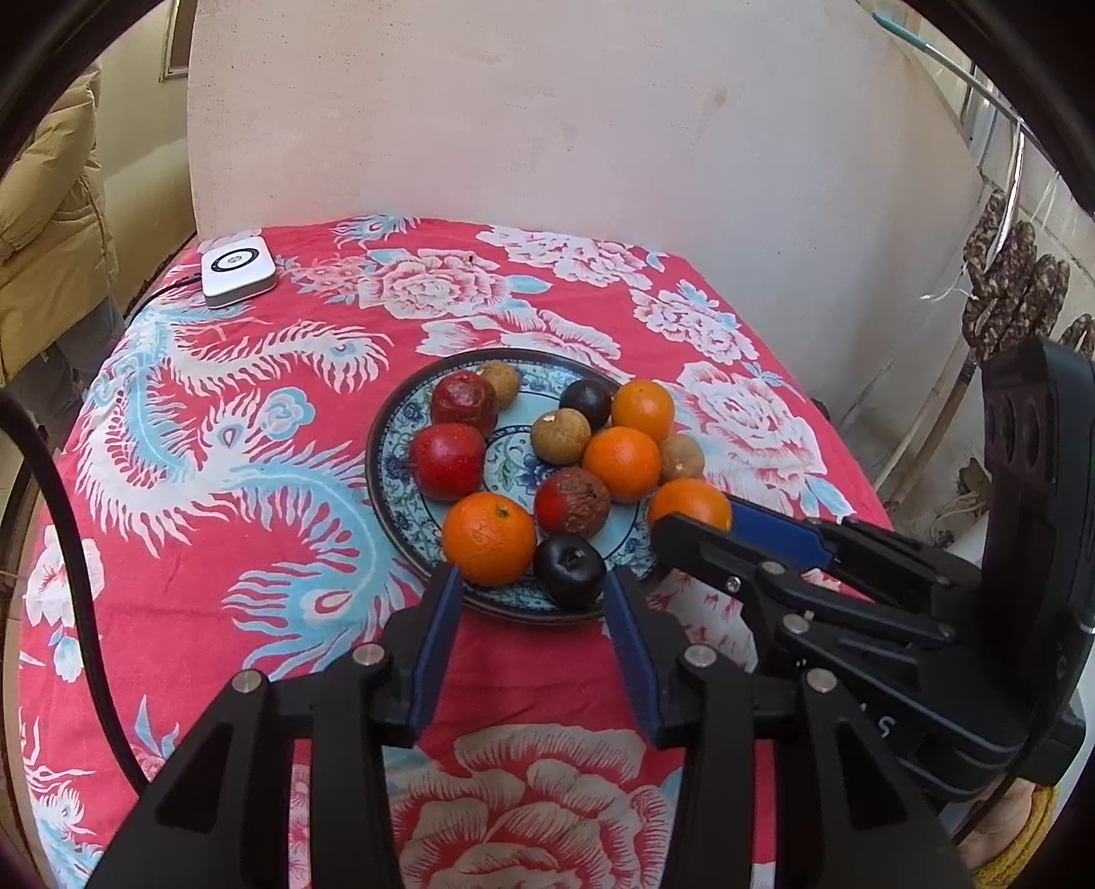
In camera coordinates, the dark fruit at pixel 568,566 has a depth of 14.0 cm.
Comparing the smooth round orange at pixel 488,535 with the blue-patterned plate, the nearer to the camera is the smooth round orange.
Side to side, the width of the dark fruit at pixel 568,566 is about 2.2 cm.
